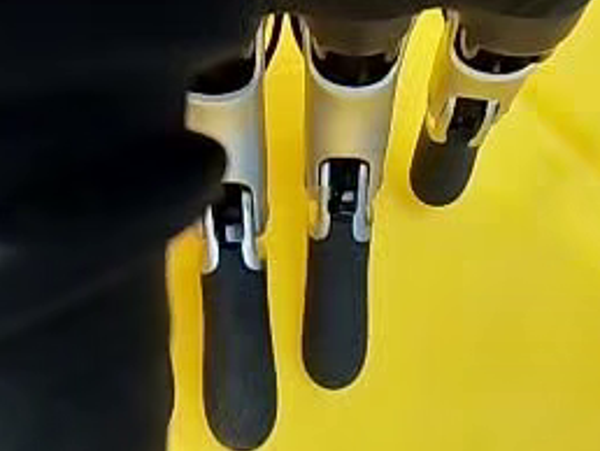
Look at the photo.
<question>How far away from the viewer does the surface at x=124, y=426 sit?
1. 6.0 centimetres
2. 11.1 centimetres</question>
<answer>1.</answer>
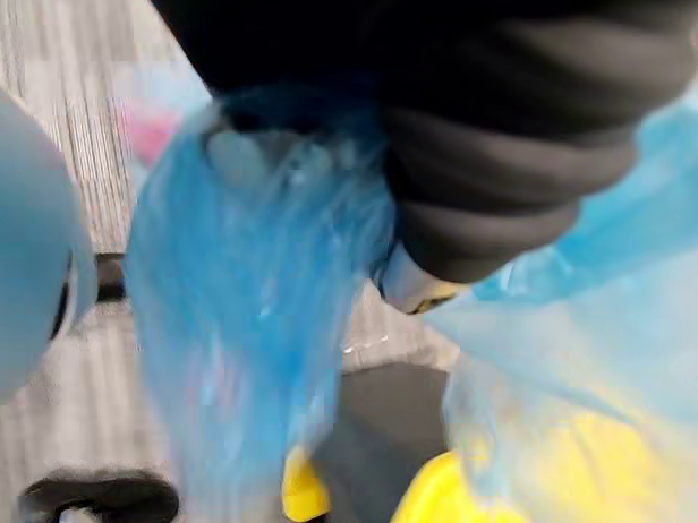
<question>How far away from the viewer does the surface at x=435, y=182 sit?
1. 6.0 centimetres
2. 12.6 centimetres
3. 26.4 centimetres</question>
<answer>1.</answer>
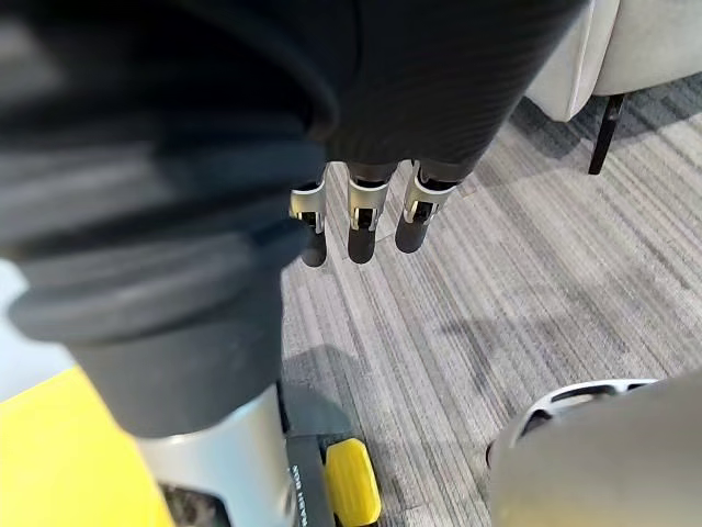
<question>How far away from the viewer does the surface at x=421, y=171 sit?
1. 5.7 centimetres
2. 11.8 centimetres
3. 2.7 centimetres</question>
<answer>2.</answer>
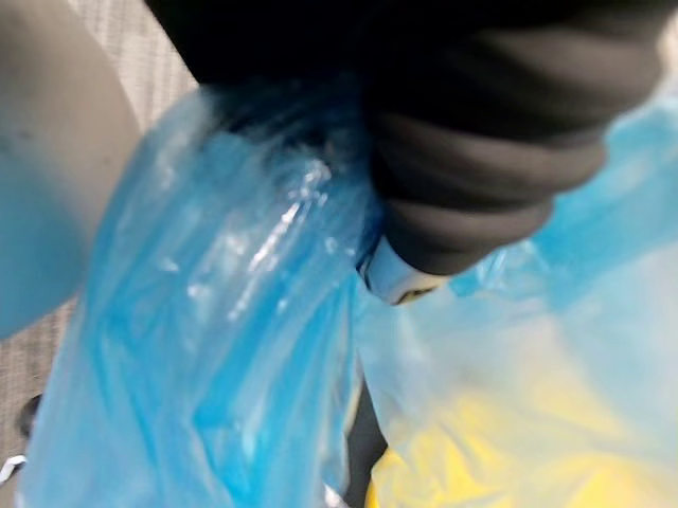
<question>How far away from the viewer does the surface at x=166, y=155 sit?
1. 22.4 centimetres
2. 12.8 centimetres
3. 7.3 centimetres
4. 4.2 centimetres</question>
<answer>3.</answer>
